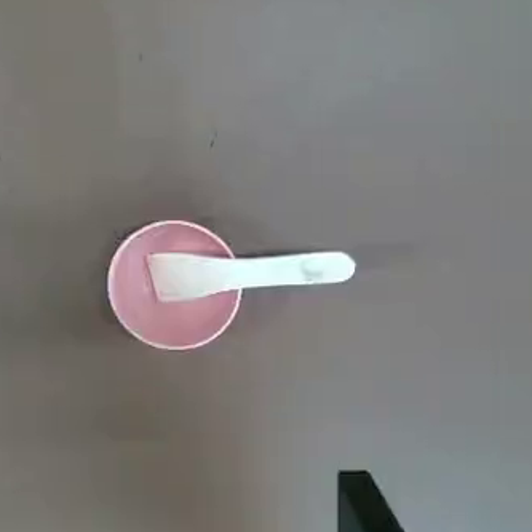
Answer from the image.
axial distance tip to the pink bowl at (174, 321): 430 mm
distance camera to the wooden spoon: 535 mm
left-right and up-down from the tool axis to the wooden spoon: 58 mm right; 1 mm up
